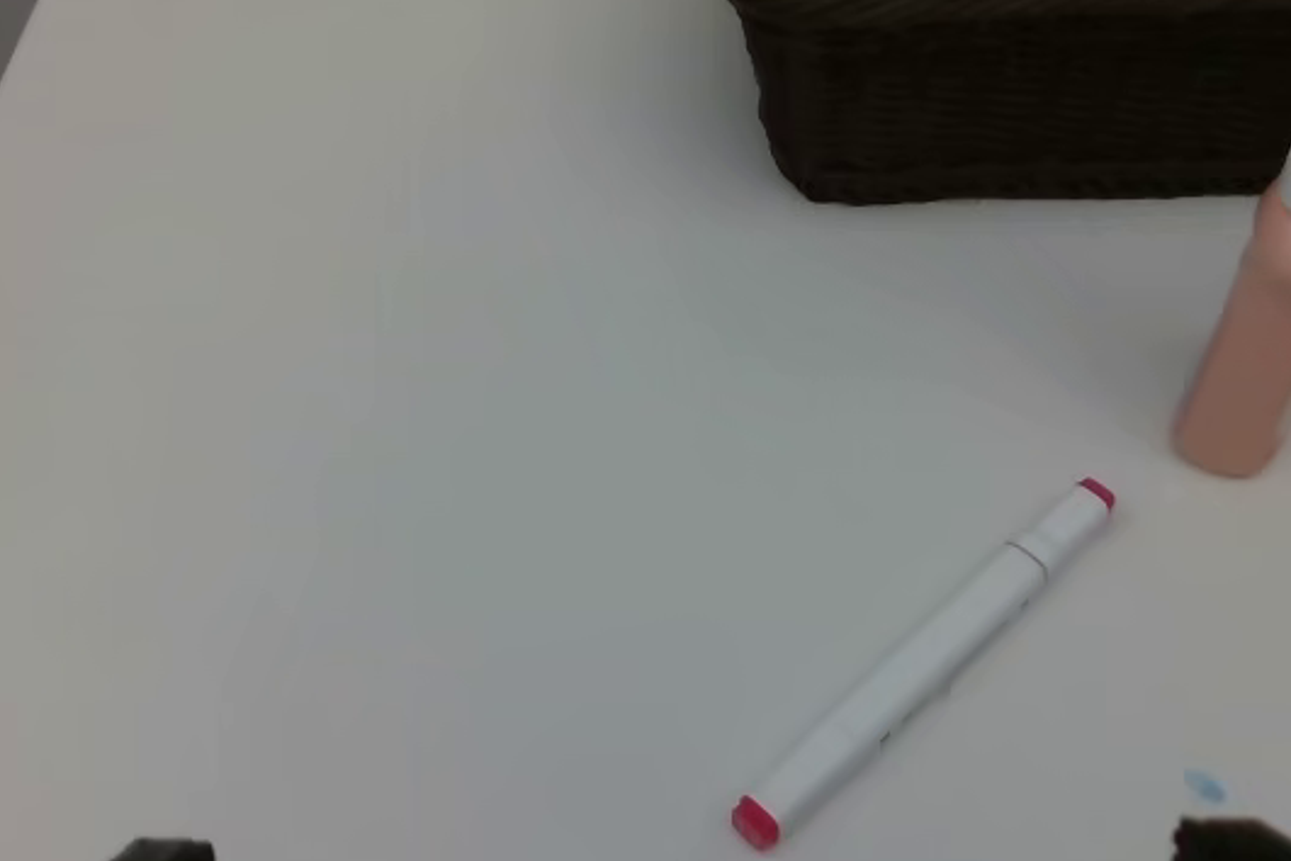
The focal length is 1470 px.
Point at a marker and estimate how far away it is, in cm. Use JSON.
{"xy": [925, 662], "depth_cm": 38.4}
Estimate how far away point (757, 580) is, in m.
0.415
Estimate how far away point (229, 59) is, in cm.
58.1
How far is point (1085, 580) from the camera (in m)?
0.411
